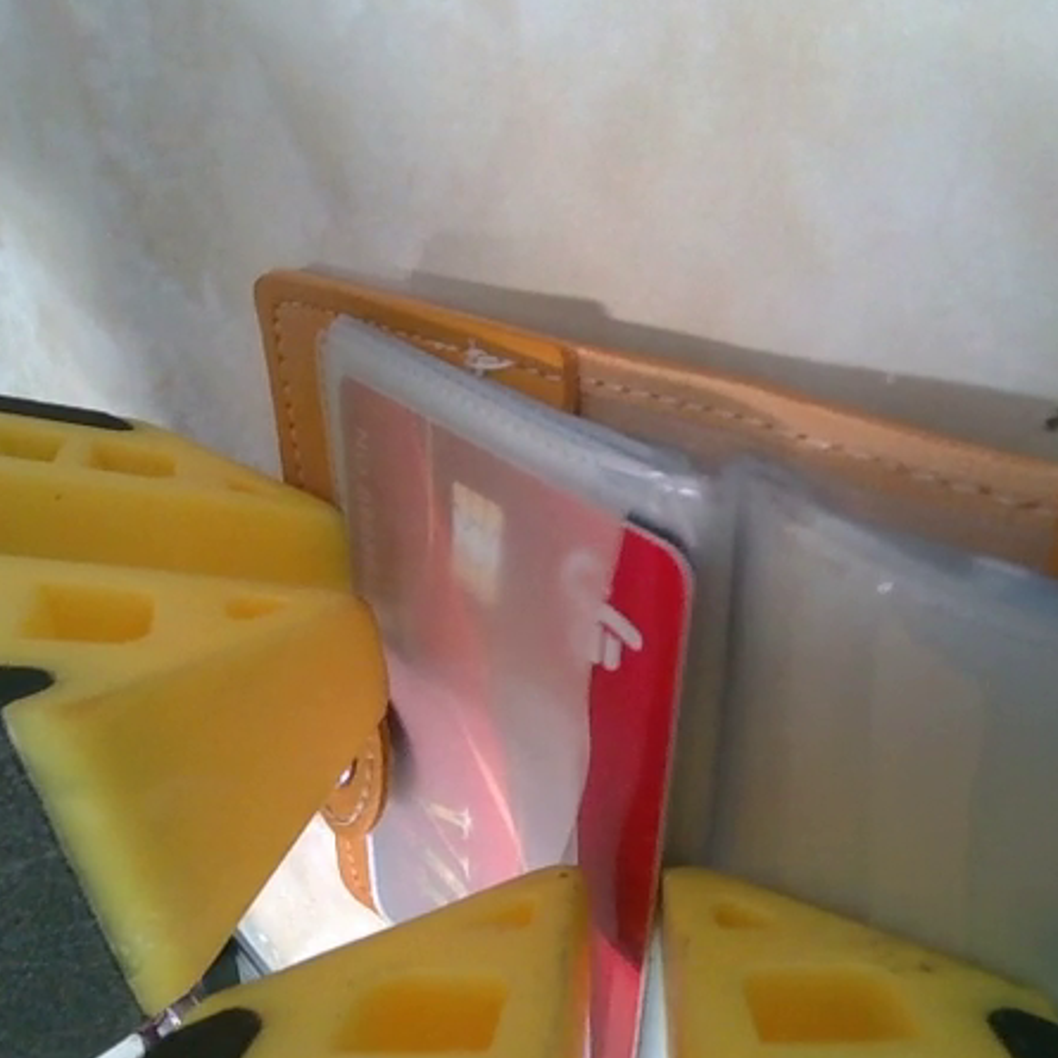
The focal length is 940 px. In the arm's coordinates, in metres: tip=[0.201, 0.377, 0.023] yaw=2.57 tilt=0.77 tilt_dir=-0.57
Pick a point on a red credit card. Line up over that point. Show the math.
Red credit card: pixel (533, 612)
Where the gripper would land: (627, 910)
Error right in the picture ≈ -0.014 m
Error up in the picture ≈ 0.028 m
Picture right, in the arm's axes = (cos(yaw), sin(yaw)) = (cos(2.57), sin(2.57)) = (-0.841, 0.541)
Picture up, in the arm's axes = (-sin(yaw), cos(yaw)) = (-0.541, -0.841)
Move = error right · picture right + error up · picture up = -0.014 · (-0.841, 0.541) + 0.028 · (-0.541, -0.841) = (-0.003, -0.031) m
New position = tip + move = (0.201, 0.377) + (-0.003, -0.031) = (0.198, 0.346) m
Distance to move = √((-0.003)² + (-0.031)²) = 0.031 m
Lined up before the move (within 0.02 m)? 0.031 ≥ 0.02, so no
